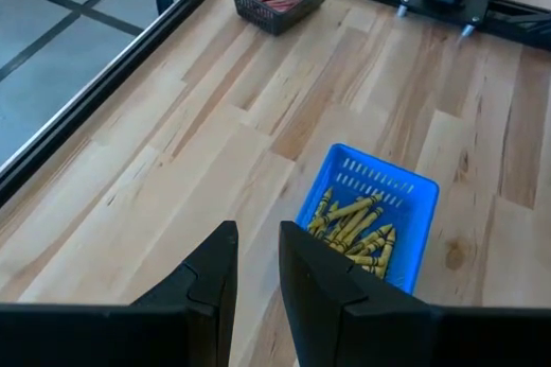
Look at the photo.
Give the lateral move that would center the gripper on the blue basket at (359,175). I need it in centimetres. Answer in a sentence.
=> Centering the tool tip on the blue basket calls for a sideways translation of 13.5 cm right.
Give the lateral move that would center the gripper on the yellow crayon at (367,202). I need it in centimetres. Answer in a sentence.
=> Centering the tool tip on the yellow crayon at (367,202) calls for a sideways translation of 14.4 cm right.
